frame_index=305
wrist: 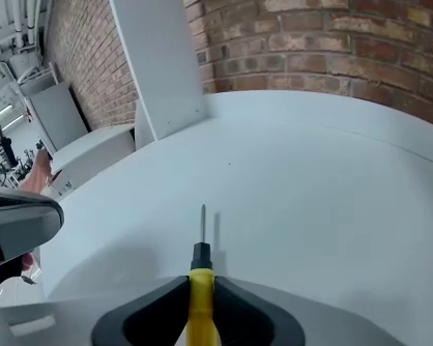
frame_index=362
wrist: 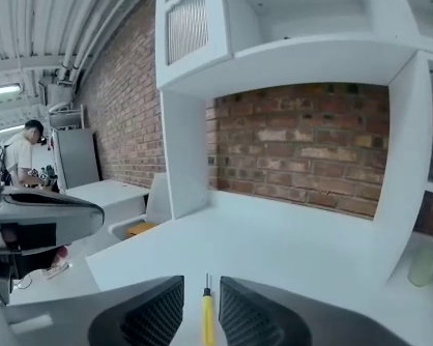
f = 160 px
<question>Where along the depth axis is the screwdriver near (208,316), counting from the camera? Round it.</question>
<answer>21cm.</answer>
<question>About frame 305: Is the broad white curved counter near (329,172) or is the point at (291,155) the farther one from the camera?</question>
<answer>The point at (291,155).</answer>
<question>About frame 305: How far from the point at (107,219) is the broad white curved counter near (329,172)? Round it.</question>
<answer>34cm.</answer>
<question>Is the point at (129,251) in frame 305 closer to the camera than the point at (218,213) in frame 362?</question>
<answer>Yes.</answer>
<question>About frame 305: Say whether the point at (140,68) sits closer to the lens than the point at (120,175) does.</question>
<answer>No.</answer>
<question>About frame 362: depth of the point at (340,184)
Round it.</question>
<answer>52cm.</answer>
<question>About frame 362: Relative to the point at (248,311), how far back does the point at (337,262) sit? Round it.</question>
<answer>27cm.</answer>
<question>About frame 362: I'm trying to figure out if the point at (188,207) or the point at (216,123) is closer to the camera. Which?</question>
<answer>The point at (188,207).</answer>
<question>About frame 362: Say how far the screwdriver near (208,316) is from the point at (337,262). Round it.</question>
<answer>38cm.</answer>
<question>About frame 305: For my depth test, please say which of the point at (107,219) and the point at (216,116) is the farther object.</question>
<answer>The point at (216,116).</answer>
